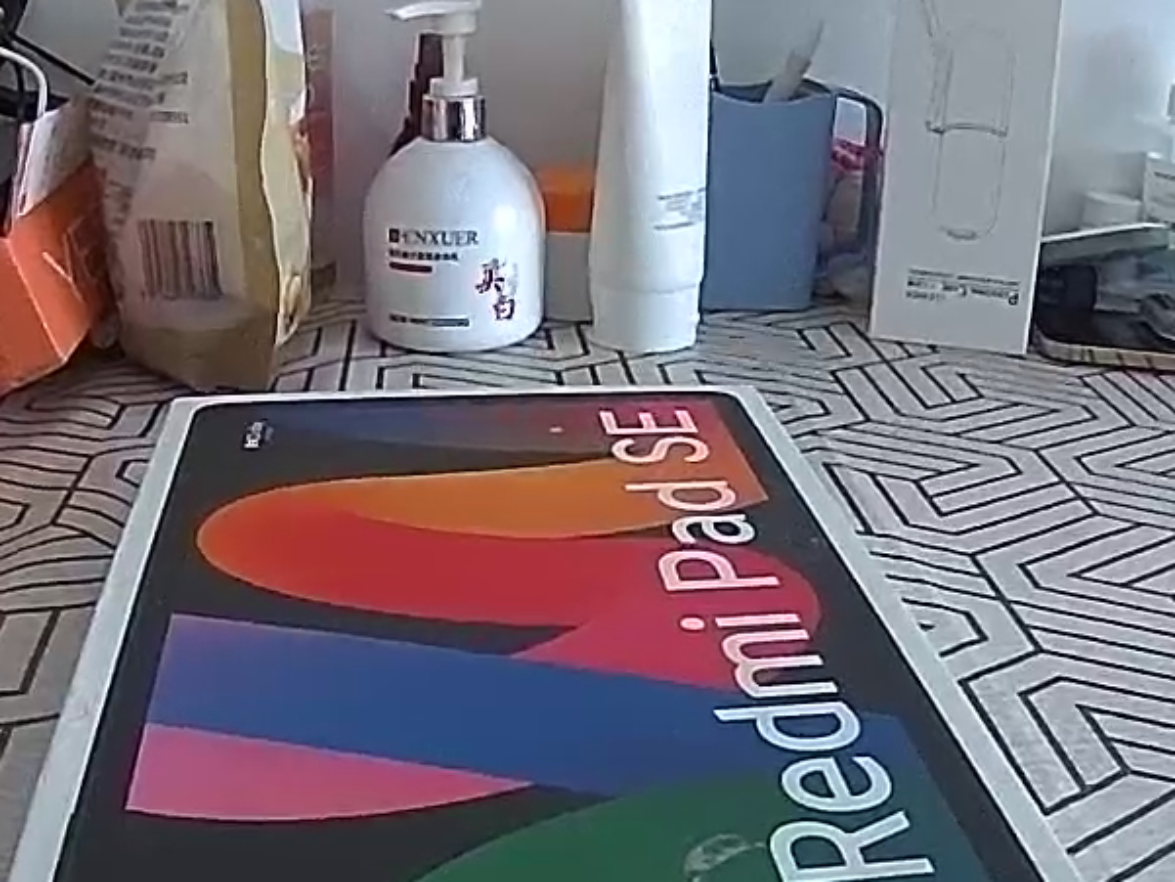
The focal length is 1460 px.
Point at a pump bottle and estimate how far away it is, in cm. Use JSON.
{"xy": [454, 223], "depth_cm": 56.6}
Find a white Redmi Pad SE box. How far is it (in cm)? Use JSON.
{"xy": [519, 789], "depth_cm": 25.1}
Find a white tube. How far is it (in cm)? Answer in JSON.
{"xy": [650, 216], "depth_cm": 57.5}
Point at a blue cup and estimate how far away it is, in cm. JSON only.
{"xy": [769, 145], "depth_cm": 61.9}
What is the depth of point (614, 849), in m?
0.236
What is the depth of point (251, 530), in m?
0.337
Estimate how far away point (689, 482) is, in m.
0.371
